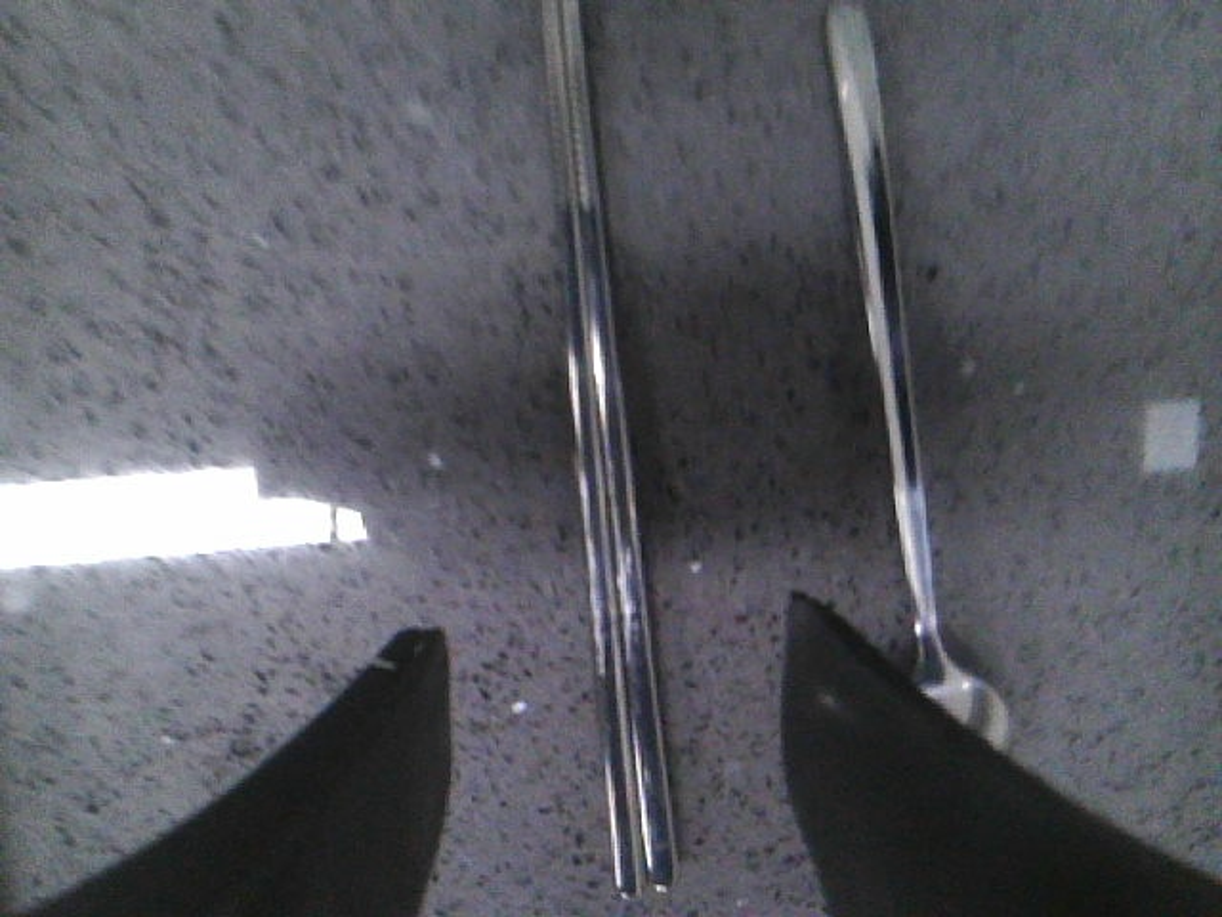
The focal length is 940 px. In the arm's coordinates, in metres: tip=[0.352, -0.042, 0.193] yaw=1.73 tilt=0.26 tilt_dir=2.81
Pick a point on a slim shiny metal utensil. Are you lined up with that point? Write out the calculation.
Slim shiny metal utensil: pixel (634, 753)
Going straight down, the gripper lands at: (579, 545)
Gap right in the image ≈ 0.010 m
Gap up in the image ≈ -0.046 m
Image right, in the arm's axes = (cos(yaw), sin(yaw)) = (cos(1.73), sin(1.73)) = (-0.159, 0.987)
Image up, in the arm's axes = (-sin(yaw), cos(yaw)) = (-0.987, -0.159)
Move = gap right × image right + gap up × image up = 0.010 × (-0.159, 0.987) + (-0.046) × (-0.987, -0.159) = (0.044, 0.017) m
New position = tip + move = (0.352, -0.042) + (0.044, 0.017) = (0.396, -0.025) m
Length of the move = √(0.044² + 0.017²) = 0.047 m
Lined up (within 0.02 m)? 0.047 ≥ 0.02, so no
